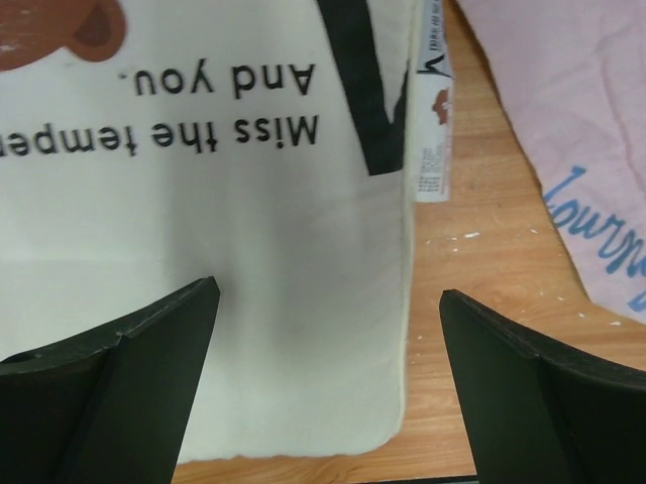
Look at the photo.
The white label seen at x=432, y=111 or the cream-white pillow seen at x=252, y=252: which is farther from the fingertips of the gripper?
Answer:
The white label
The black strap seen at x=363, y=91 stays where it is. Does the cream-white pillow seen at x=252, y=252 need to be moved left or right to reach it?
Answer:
Right
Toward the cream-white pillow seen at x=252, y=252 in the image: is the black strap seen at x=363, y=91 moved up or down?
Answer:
Down
